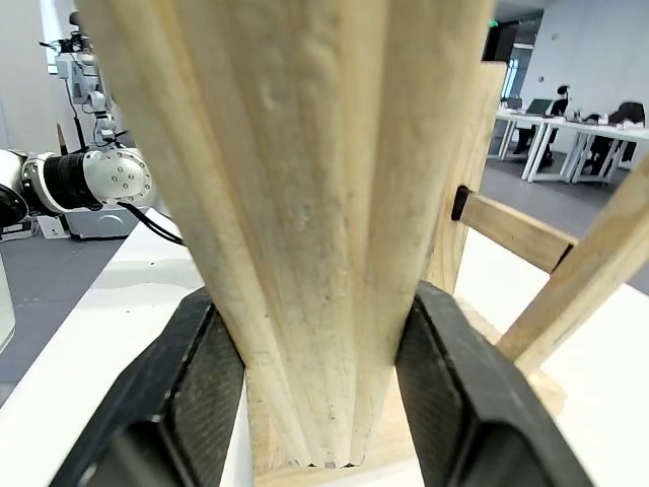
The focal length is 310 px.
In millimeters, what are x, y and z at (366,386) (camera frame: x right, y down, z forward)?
(12, 35, 86)

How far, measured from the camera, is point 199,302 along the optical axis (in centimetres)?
7.2

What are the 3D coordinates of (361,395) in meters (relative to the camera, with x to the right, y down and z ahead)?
(0.011, 0.039, 0.089)

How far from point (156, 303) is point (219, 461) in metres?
0.318

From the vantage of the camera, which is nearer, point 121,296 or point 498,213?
point 498,213

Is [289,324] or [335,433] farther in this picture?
[335,433]

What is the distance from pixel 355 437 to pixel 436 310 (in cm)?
6.7

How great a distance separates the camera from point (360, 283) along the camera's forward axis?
2.41 inches

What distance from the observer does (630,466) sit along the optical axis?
21.6 cm

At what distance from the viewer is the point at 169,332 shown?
0.065 meters

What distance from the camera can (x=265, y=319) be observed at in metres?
0.066

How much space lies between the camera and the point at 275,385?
0.084 m

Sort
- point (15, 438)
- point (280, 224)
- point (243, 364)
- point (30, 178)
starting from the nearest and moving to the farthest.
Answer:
point (280, 224), point (243, 364), point (15, 438), point (30, 178)

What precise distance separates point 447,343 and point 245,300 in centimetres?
4.1

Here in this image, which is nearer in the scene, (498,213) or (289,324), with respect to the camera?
(289,324)

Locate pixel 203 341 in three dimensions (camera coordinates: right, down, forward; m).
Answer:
(-0.025, 0.016, 0.064)

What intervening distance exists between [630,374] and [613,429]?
8.3cm

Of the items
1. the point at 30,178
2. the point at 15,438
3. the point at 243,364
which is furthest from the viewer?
the point at 30,178

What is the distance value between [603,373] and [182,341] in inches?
15.12

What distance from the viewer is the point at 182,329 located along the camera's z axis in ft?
0.216

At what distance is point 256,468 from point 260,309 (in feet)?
0.542

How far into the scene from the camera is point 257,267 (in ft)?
0.192

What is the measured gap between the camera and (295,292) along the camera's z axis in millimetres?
62
